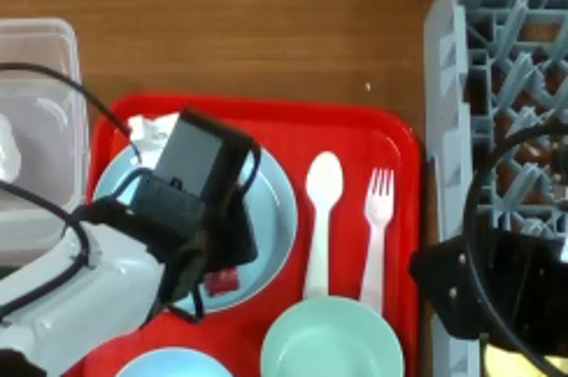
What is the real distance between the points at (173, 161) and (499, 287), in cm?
23.6
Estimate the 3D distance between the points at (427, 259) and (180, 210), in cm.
17.1
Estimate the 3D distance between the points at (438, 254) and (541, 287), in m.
0.072
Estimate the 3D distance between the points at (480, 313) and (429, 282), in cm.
4.7
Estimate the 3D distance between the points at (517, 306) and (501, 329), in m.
0.016
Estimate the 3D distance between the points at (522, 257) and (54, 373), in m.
0.266
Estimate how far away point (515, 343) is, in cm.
60.0
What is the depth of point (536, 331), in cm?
60.8
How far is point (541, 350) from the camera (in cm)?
61.5
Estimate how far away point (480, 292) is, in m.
0.603
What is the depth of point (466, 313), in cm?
61.0
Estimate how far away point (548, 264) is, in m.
0.598
